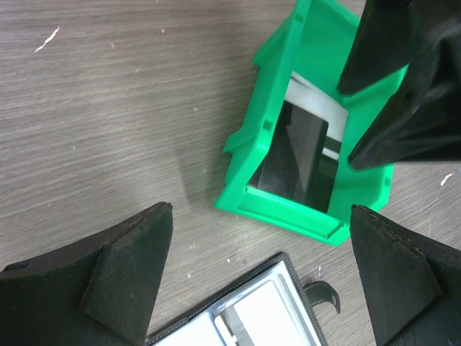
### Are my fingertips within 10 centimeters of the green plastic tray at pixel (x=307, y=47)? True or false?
False

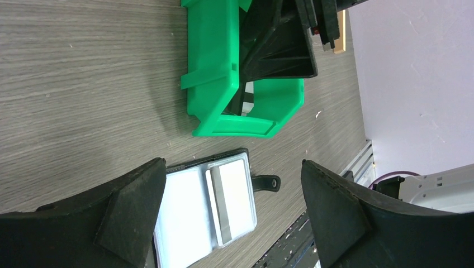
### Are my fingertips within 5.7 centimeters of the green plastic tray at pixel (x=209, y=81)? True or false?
False

